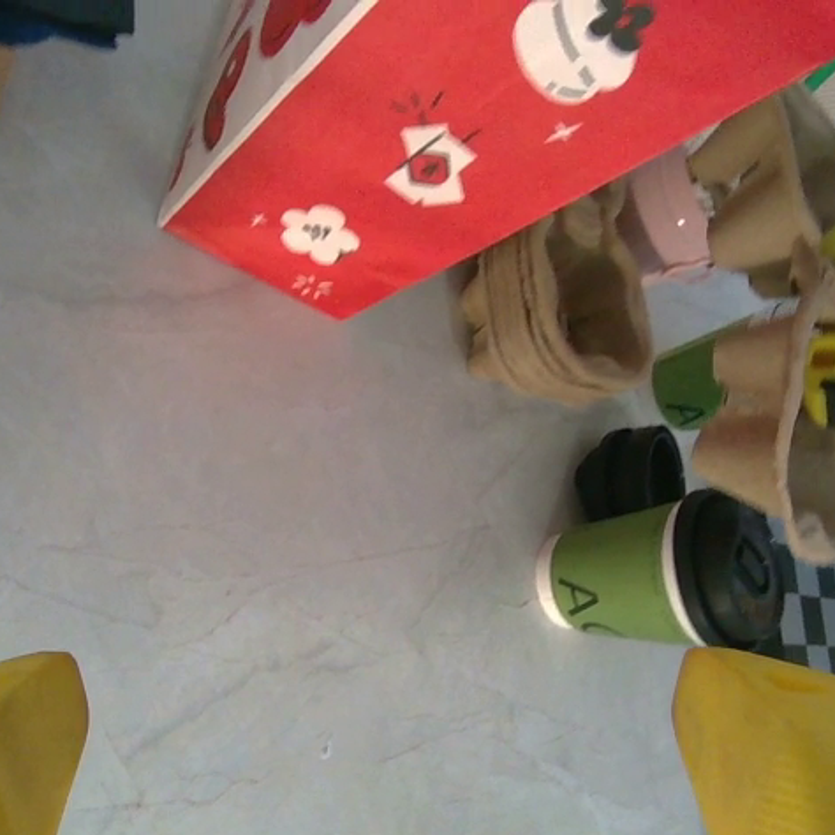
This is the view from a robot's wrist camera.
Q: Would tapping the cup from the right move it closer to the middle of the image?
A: Yes
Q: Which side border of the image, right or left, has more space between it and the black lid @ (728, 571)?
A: Left
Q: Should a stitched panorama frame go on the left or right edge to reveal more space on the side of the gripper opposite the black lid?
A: Left
